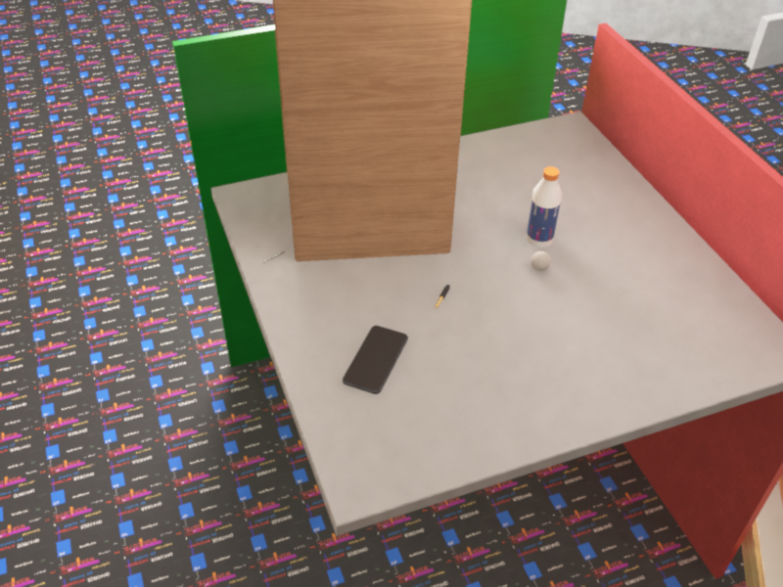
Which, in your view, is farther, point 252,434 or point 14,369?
point 14,369

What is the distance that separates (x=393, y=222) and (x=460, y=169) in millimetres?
348

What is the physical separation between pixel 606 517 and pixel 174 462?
1.148 metres

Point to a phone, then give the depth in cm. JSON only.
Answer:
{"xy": [375, 359], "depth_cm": 155.4}

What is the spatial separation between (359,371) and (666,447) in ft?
3.349

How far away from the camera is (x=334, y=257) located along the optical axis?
1751 mm

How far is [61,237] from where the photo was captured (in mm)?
2976

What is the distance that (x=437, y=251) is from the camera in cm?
176.7

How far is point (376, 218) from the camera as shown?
5.543 ft

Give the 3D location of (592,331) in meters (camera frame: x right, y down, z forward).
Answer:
(0.378, 0.071, 1.623)

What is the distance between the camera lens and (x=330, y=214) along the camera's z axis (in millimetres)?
1672

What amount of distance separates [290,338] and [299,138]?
1.200 ft

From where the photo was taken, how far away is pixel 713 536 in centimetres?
207.0

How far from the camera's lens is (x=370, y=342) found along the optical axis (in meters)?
1.582

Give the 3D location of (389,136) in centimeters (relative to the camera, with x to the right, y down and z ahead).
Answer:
(-0.4, -28.3, 155.8)

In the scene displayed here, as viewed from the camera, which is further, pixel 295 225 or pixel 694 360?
pixel 295 225

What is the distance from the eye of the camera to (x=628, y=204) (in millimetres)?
1895
